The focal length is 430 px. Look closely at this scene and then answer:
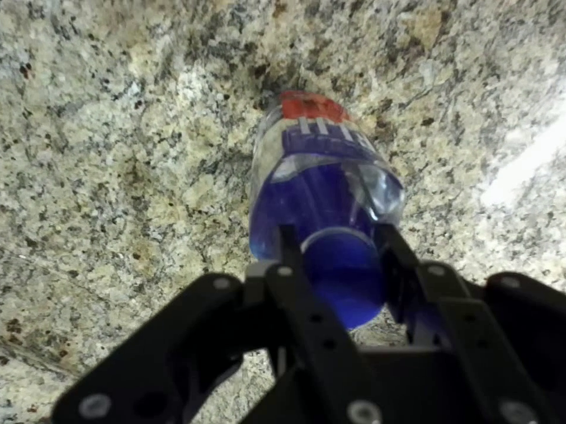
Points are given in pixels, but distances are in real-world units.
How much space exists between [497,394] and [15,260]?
1.203ft

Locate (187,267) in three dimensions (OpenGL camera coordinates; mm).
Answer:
(-79, -46, -355)

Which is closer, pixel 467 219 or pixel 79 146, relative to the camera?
pixel 79 146

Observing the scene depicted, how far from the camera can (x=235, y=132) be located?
0.304m

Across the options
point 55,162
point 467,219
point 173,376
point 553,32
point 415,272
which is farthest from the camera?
point 467,219

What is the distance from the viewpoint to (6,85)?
0.284 m

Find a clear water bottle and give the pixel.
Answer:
(326, 194)

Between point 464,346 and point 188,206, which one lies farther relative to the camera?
point 188,206

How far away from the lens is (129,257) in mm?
349

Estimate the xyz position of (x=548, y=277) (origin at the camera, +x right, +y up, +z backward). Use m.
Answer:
(0.218, -0.054, -0.369)

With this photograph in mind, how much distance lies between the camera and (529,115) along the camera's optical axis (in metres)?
0.306

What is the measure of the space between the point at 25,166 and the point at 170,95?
0.409 ft

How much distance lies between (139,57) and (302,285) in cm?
22.4

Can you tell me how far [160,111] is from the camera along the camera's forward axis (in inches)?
11.64

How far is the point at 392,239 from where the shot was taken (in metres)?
0.155

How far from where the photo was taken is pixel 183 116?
29.8 centimetres

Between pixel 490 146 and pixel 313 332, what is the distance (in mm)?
273

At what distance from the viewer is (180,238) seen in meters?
0.343
